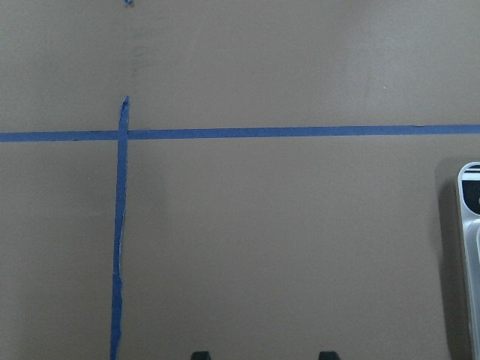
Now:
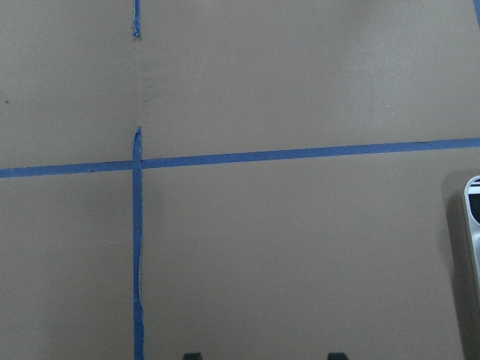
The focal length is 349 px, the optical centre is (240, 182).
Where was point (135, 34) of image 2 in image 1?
[127, 1]
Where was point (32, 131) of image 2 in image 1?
[16, 96]
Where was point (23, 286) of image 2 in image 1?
out of view
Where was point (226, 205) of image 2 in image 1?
[213, 181]
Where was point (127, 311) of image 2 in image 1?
[106, 284]
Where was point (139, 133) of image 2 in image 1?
[126, 102]
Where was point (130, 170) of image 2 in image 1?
[116, 141]
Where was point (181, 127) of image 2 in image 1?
[171, 98]
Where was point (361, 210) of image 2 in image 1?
[351, 192]
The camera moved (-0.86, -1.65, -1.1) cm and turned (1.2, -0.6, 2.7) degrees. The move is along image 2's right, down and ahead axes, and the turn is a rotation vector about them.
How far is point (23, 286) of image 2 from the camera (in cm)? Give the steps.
Match in image 1: out of view, so can't triangulate
Depth by eye: about 34.9 cm
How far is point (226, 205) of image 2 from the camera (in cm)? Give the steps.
Match in image 1: (213, 181)
Lens distortion: small
Without the rotation = (213, 181) rotated by (-1.2, 0.6, -2.7) degrees = (217, 189)
Disparity in y = 189 - 205 = -16 px
Pixels from centre = 189 - 182 = 7 px
Depth = (focal length * move down - pixels from centre * move ahead) / disparity = (349 * (-1.65) - 7 * (-1.1)) / (-16) = (-575.85 - (-7.7)) / (-16) = -568.15 / (-16) = 35.5 cm
